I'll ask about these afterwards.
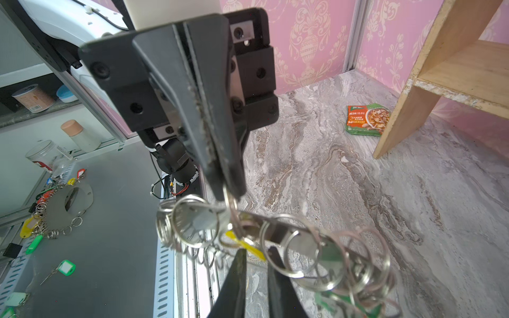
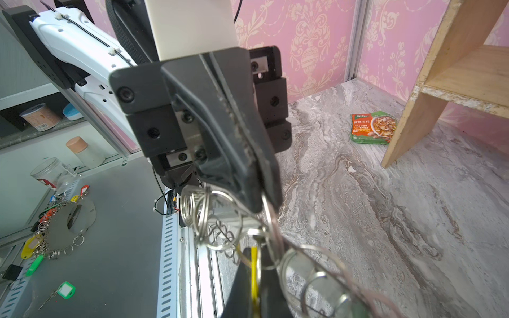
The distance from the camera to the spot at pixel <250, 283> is 0.069 metres.
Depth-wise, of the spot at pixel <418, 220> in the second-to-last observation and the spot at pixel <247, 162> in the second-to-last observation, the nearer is the spot at pixel <418, 220> in the second-to-last observation.
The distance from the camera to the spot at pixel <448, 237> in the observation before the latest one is 0.345 metres.
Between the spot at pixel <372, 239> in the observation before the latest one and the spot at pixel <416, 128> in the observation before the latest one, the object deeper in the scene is the spot at pixel <416, 128> in the observation before the latest one.
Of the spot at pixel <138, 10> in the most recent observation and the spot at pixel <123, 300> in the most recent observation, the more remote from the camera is the spot at pixel <123, 300> in the most recent observation.
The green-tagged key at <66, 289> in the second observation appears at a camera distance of 0.407 metres.
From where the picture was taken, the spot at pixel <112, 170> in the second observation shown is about 0.676 metres away.
